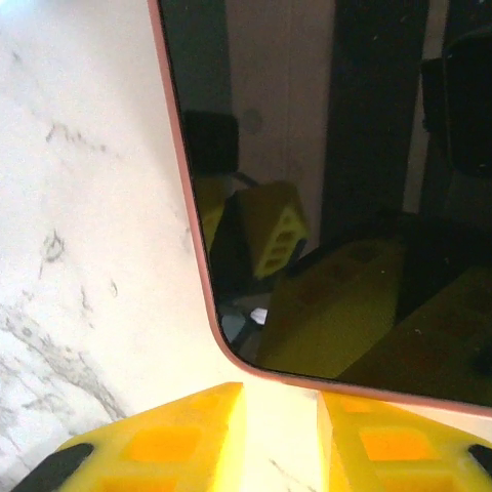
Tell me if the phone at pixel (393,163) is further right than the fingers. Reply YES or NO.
YES.
